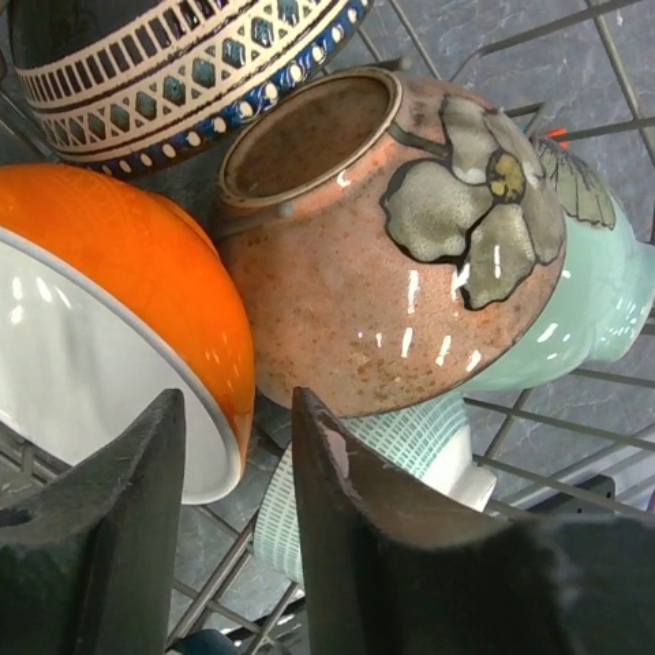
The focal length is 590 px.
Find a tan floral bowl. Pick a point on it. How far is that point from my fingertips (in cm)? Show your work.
Where the fingertips would meet: at (236, 403), depth ~ 14.9 cm
Tan floral bowl: at (393, 217), depth ~ 15.8 cm
Forward = object depth - fingertip depth = 15.8 - 14.9 = 0.9 cm
Right of the fingertips ~ 4.2 cm
Down from the fingertips ~ -4.9 cm
Straight-line distance = sqrt(forward**2 + right**2 + down**2) = sqrt(0.9**2 + 4.2**2 + (-4.9)**2) = 6.5 cm
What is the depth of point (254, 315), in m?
0.181
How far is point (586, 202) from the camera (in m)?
0.218
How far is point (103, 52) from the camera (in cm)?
13.7
